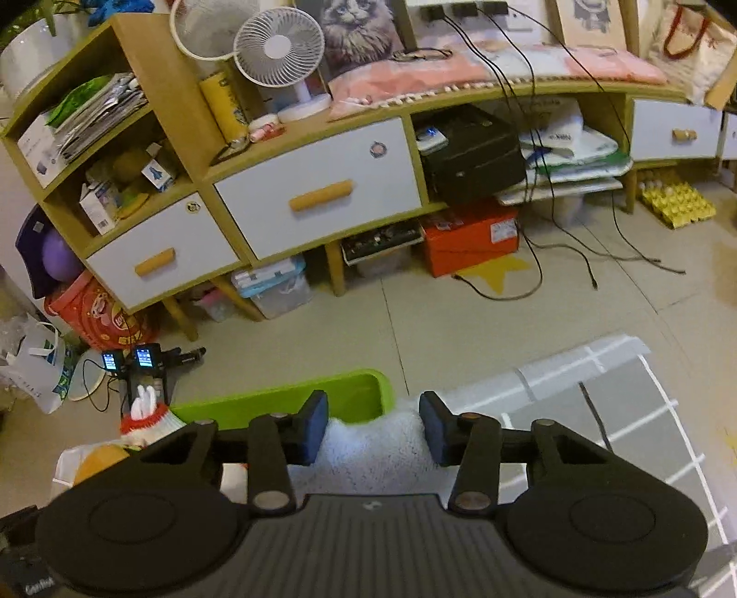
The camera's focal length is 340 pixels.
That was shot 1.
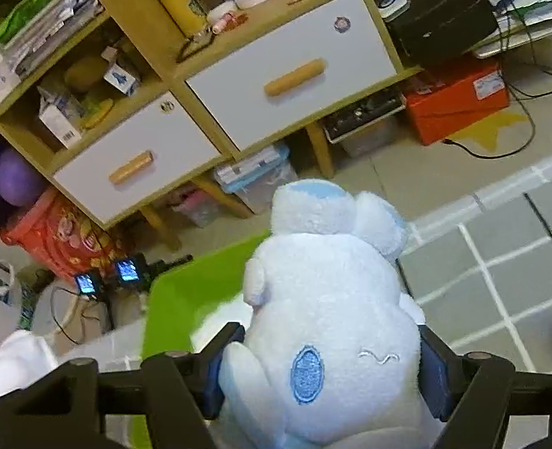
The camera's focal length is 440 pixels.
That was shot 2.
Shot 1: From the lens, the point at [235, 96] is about 617 mm away.
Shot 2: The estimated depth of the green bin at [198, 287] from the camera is 487 mm.
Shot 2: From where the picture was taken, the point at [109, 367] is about 520 mm away.
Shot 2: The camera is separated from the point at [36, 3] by 646 mm.
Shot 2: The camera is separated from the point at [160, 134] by 872 mm.
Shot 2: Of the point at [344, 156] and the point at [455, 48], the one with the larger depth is the point at [344, 156].
